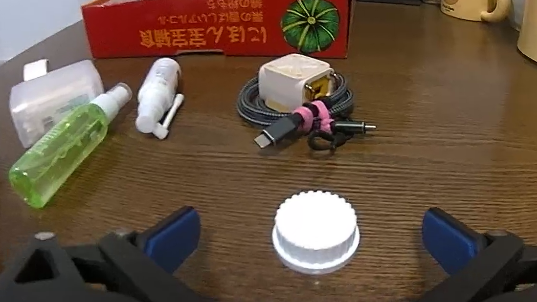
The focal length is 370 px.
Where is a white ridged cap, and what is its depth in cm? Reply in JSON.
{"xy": [316, 236], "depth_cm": 15.0}
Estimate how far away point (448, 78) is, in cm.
33.2
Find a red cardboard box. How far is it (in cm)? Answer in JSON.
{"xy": [251, 11], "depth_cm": 35.2}
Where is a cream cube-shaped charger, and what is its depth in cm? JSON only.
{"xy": [294, 79], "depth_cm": 25.1}
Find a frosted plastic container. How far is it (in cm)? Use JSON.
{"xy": [41, 101], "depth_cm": 22.4}
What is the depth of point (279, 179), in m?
0.21
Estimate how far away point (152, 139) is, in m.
0.24
